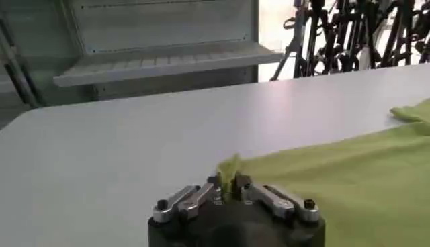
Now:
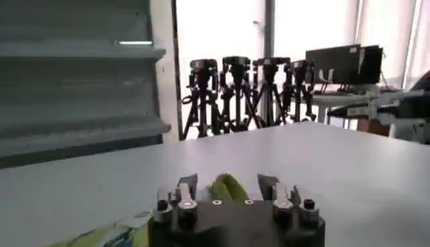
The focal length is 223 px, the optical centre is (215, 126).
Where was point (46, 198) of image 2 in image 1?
[251, 133]
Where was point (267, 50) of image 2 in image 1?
out of view
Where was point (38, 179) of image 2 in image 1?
[216, 108]
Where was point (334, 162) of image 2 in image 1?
out of view
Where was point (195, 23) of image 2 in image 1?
out of view
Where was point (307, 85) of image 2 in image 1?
out of view
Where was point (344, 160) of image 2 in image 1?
out of view
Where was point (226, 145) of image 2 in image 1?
[415, 83]
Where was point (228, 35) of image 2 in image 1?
out of view
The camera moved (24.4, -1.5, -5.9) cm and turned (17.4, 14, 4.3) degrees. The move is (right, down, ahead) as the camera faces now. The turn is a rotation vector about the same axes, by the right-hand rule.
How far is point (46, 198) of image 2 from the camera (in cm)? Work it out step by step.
Match in image 1: (251, 133)
Lens distortion: small
Without the rotation = (251, 133) rotated by (-17.4, -14, -4.3) degrees = (199, 203)
Shift in x = 199 - 46 = 153 px
Pixels from centre = 199 - 215 = -16 px
Depth = (focal length * move right - pixels from centre * move ahead) / shift = (223 * 24.4 - (-16) * (-5.9)) / 153 = (5441.2 - 94.4) / 153 = 5346.8 / 153 = 34.9 cm
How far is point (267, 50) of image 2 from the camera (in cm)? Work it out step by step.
Match in image 1: out of view, so can't triangulate
Estimated depth ≈ 200.2 cm
